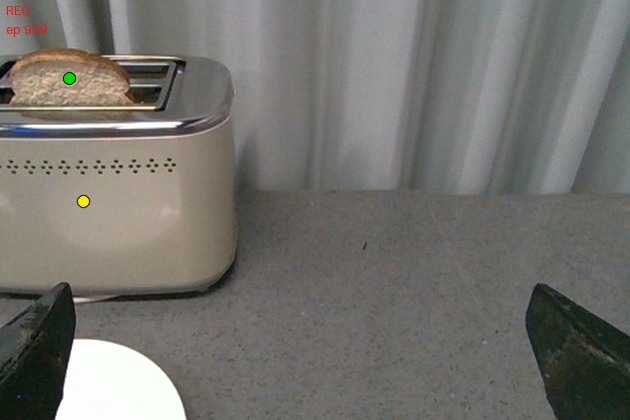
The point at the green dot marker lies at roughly 0.423 meters from the camera.
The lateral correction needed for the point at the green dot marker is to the left.
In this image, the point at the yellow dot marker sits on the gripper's left.
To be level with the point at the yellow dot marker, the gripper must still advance 0.295 meters.
